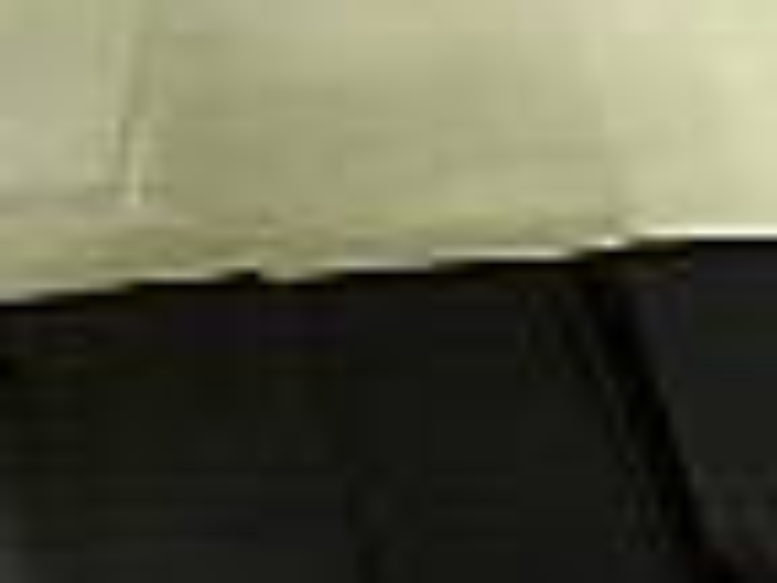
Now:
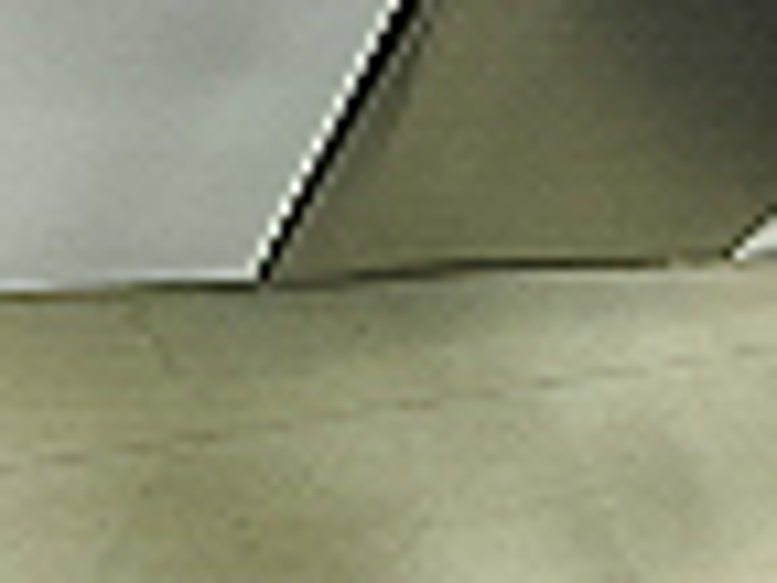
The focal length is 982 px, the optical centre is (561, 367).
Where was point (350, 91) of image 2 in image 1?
out of view
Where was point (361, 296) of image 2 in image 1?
out of view
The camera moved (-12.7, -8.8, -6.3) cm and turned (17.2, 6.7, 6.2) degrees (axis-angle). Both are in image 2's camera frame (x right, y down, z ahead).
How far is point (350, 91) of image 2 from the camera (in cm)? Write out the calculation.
Same point in image 1: out of view, so can't triangulate
Estimated depth ≈ 68.5 cm
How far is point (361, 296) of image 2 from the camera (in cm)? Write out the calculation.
Same point in image 1: out of view, so can't triangulate
Estimated depth ≈ 103.1 cm
